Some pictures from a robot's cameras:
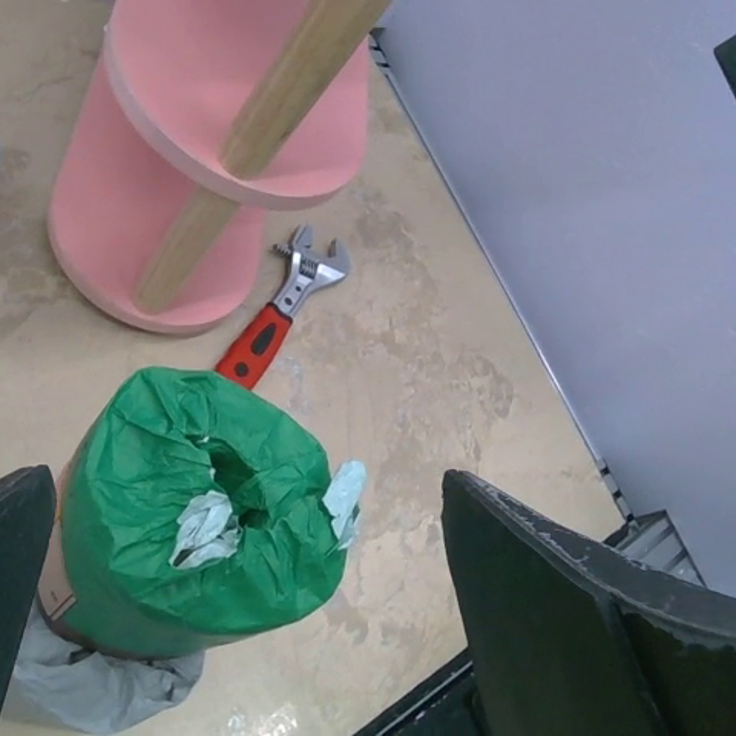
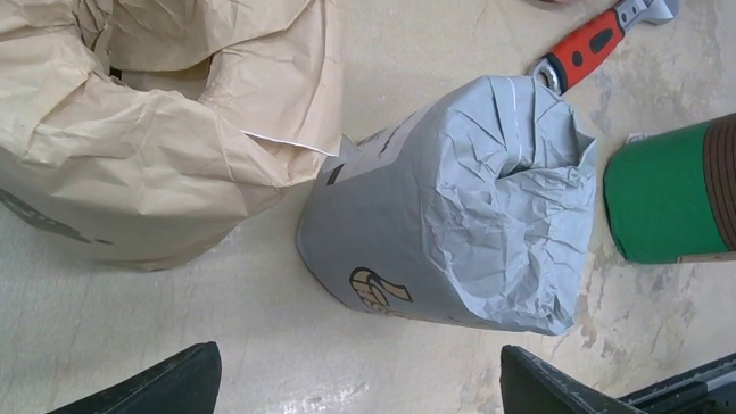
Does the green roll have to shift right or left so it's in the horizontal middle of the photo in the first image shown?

right

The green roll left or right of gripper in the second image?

right

